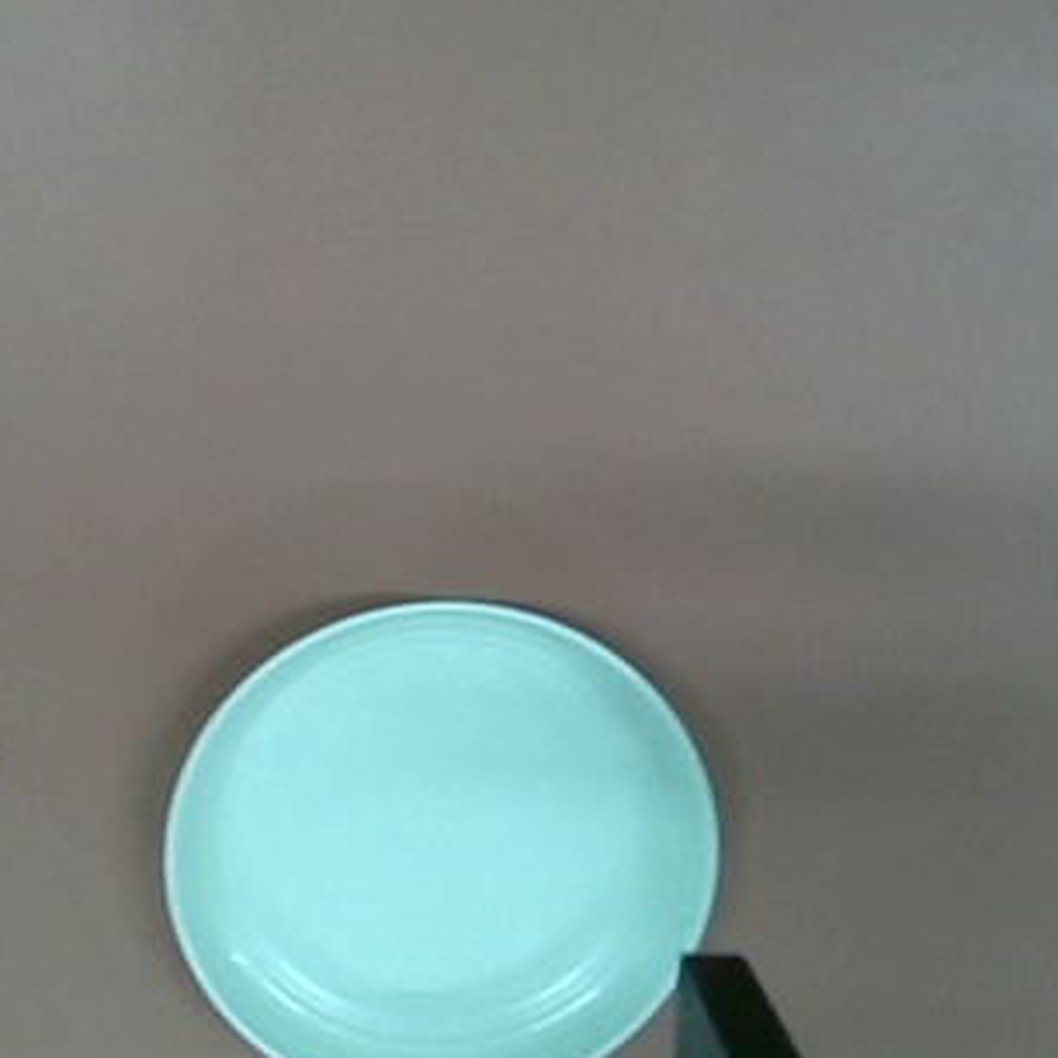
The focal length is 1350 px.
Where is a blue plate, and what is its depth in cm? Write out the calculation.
Pixel: (449, 851)
Opposite edges: (168, 856), (716, 856)
Span in pixels = 716 - 168 = 548 px
Real span ≈ 19.8 cm
Depth = focal length · real span / span in pixels = 1350 · 19.8 / 548 = 48.8 cm
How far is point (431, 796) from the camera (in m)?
0.50
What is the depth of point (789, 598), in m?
0.49
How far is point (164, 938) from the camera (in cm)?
51.2
